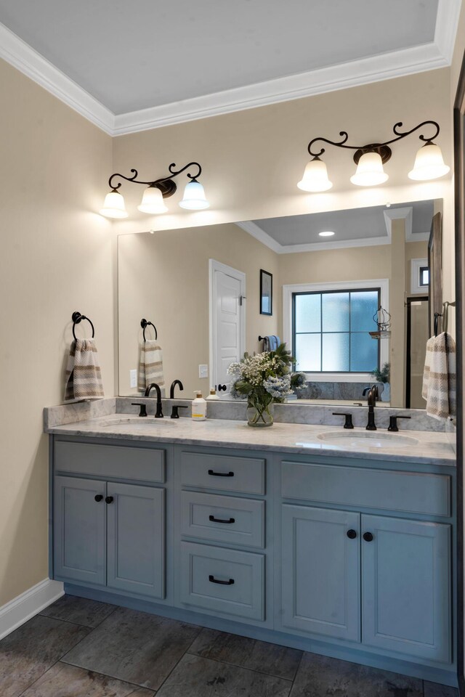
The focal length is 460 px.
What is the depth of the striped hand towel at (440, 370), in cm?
188.4
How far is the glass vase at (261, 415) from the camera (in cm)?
241.0
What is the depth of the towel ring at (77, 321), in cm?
260.5
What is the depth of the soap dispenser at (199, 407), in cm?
260.9
